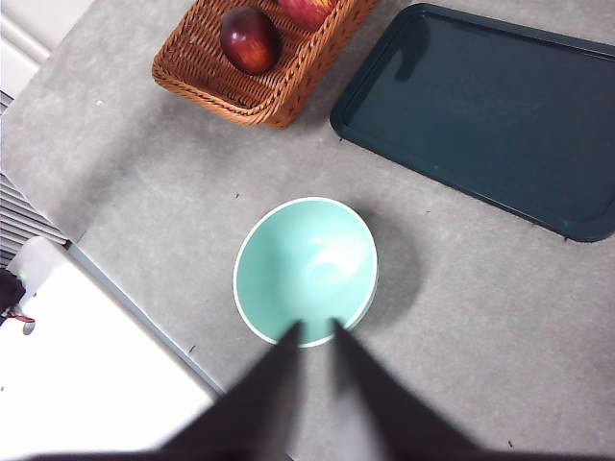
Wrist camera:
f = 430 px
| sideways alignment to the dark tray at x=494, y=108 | 15.4 centimeters right |
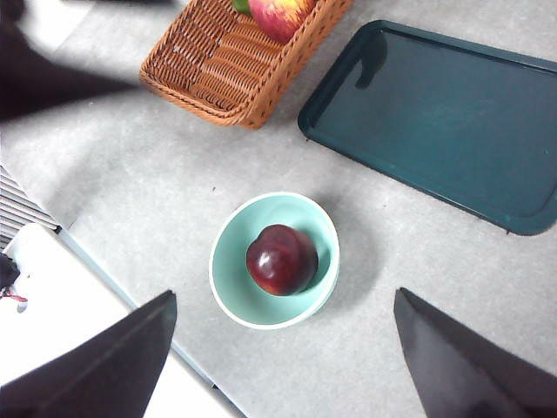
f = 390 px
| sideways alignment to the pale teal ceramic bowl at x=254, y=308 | 2.8 centimeters left |
